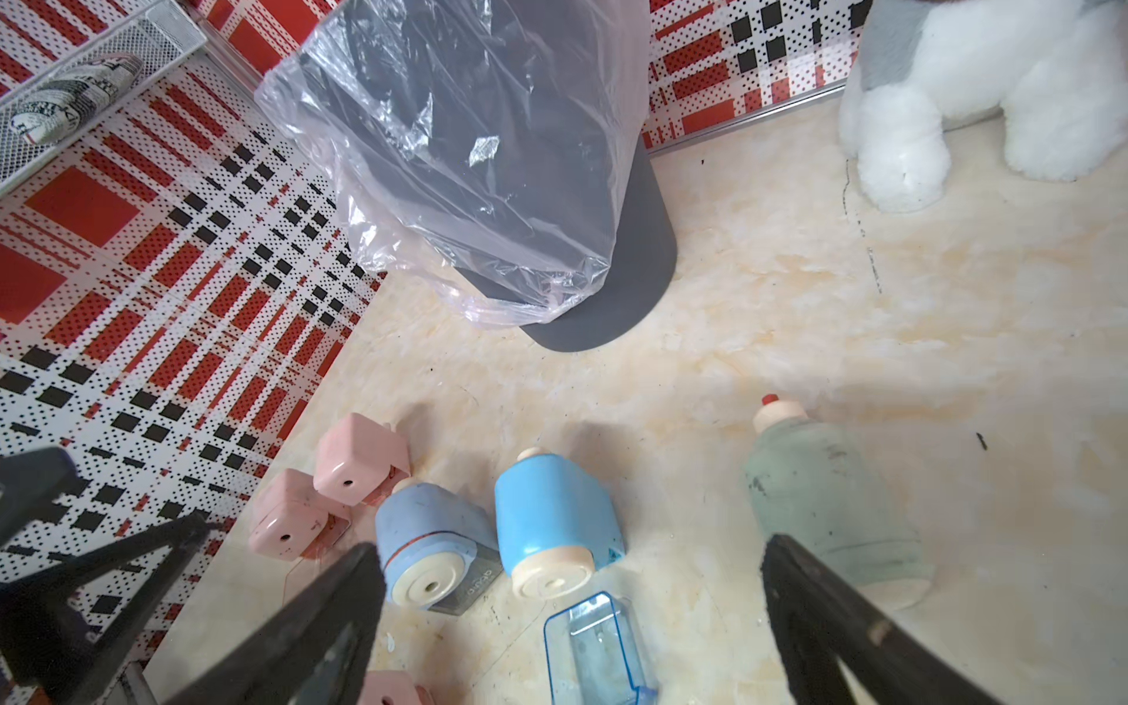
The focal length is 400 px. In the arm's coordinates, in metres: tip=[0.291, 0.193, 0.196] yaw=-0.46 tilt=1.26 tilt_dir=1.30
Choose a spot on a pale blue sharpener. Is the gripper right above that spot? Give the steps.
Pale blue sharpener: at (436, 544)
Going straight down, the gripper lands at: (742, 665)
Offset right in the picture ≈ -0.168 m
Offset up in the picture ≈ 0.060 m
Picture right, in the arm's axes = (cos(yaw), sin(yaw)) = (cos(-0.46), sin(-0.46)) = (0.896, -0.444)
Picture up, in the arm's axes = (-sin(yaw), cos(yaw)) = (0.444, 0.896)
Move = offset right · picture right + offset up · picture up = -0.168 · (0.896, -0.444) + 0.060 · (0.444, 0.896) = (-0.124, 0.128) m
Goal = tip + move = (0.291, 0.193) + (-0.124, 0.128) = (0.167, 0.321) m
Length of the move = √((-0.124)² + 0.128²) = 0.178 m
Lined up (within 0.02 m)? 0.178 ≥ 0.02, so no
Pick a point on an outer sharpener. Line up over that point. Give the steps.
Outer sharpener: at (558, 527)
Going straight down, the gripper lands at: (742, 665)
Offset right in the picture ≈ -0.069 m
Offset up in the picture ≈ 0.054 m
Picture right, in the arm's axes = (cos(yaw), sin(yaw)) = (cos(-0.46), sin(-0.46)) = (0.896, -0.444)
Picture up, in the arm's axes = (-sin(yaw), cos(yaw)) = (0.444, 0.896)
Move = offset right · picture right + offset up · picture up = -0.069 · (0.896, -0.444) + 0.054 · (0.444, 0.896) = (-0.038, 0.079) m
Goal = tip + move = (0.291, 0.193) + (-0.038, 0.079) = (0.253, 0.272) m
Length of the move = √((-0.038)² + 0.079²) = 0.088 m
Lined up before moving (within 0.02 m)? 0.088 ≥ 0.02, so no
